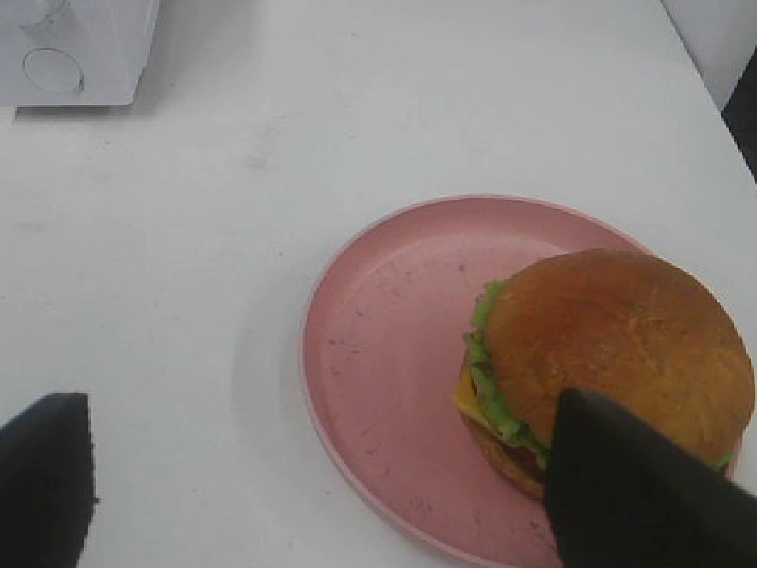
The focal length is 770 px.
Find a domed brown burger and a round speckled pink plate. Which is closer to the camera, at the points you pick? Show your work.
Domed brown burger: at (606, 358), depth ≈ 29.9 cm
Round speckled pink plate: at (390, 358), depth ≈ 39.8 cm
Depths: 29.9 < 39.8
Answer: domed brown burger
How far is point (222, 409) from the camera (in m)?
0.39
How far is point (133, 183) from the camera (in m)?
0.49
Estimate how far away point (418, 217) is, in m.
0.44
